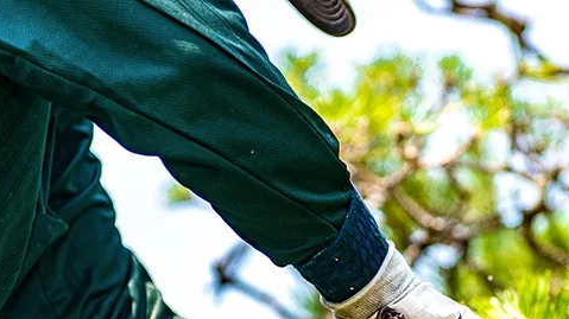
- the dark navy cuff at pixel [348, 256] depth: 1.52 m
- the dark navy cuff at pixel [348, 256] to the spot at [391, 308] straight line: 0.06 m
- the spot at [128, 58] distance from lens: 1.43 m
